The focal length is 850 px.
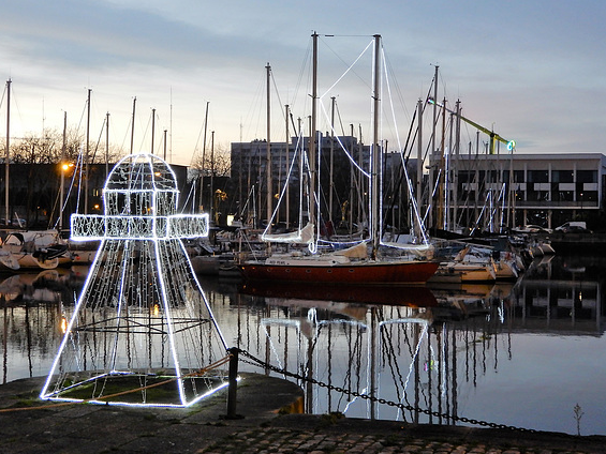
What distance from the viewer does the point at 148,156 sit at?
15.2 m

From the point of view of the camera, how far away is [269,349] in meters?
24.5

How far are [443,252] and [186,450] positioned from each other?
149 feet

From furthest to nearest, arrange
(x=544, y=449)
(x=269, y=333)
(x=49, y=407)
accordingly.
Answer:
(x=269, y=333)
(x=49, y=407)
(x=544, y=449)

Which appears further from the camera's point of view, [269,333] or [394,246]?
[394,246]

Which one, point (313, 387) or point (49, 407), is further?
point (313, 387)

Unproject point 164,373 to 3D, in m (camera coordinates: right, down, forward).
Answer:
(-2.79, 2.95, 17.17)

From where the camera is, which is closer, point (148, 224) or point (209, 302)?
point (148, 224)

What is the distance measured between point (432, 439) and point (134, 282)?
3906cm

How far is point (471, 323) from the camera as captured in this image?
3136 cm

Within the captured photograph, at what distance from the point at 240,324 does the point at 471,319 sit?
353 inches

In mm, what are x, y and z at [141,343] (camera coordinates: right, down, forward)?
(-4831, 3472, 25407)

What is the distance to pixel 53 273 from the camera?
177 ft

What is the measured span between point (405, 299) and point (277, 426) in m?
27.1

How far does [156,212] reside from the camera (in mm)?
14892

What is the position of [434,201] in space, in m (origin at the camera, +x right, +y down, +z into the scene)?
(11.20, -2.14, 72.70)

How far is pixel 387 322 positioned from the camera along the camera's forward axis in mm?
31005

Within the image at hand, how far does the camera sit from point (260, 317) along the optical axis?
33.0 metres

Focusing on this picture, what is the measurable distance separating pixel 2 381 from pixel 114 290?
26.1 meters

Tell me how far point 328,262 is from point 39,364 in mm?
25792

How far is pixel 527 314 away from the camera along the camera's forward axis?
35982mm

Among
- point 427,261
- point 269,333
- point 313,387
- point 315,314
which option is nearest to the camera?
point 313,387

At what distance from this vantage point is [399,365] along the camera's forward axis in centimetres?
2220
